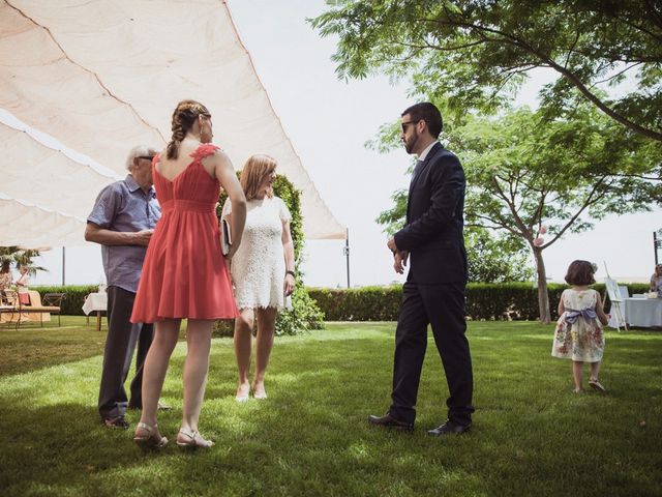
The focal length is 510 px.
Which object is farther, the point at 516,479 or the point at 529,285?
the point at 529,285

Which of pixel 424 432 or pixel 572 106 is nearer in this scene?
pixel 424 432

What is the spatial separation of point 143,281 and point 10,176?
10570mm

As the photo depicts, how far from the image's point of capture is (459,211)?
3.16 metres

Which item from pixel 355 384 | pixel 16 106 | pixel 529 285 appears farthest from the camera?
pixel 529 285

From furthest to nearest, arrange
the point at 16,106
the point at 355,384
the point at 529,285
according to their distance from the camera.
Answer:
the point at 529,285 > the point at 16,106 > the point at 355,384

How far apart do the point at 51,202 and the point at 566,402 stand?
13.6 m

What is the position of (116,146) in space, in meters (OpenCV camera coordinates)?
(-4.40, -2.09, 10.50)

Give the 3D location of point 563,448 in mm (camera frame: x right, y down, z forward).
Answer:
(1214, 1046, 2676)

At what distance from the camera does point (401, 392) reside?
3105mm

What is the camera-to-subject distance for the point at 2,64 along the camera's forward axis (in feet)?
22.5

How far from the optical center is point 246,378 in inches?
156

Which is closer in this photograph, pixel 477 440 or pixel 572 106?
pixel 477 440

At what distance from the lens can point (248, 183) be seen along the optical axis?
4043 millimetres

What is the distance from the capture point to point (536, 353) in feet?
23.3

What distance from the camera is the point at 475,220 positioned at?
17.8 m

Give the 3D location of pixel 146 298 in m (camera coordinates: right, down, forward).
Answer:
(-0.92, 0.25, 2.55)

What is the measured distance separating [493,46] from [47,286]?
82.9 ft

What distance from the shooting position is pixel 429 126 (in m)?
3.25

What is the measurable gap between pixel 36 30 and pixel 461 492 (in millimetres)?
6770

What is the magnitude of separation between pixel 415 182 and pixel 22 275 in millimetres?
15006

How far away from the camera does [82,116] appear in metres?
8.94

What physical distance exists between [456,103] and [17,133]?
793 cm
